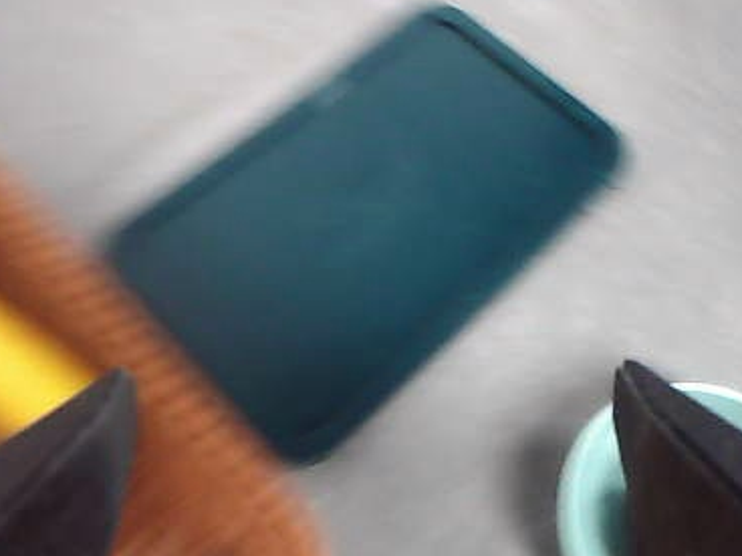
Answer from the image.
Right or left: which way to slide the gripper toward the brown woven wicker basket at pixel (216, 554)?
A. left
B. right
A.
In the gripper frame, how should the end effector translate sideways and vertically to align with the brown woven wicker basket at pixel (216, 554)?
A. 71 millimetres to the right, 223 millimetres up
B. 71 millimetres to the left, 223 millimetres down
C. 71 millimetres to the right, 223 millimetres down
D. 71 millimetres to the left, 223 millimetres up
B.
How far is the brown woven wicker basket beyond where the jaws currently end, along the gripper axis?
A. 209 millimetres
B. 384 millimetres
A.
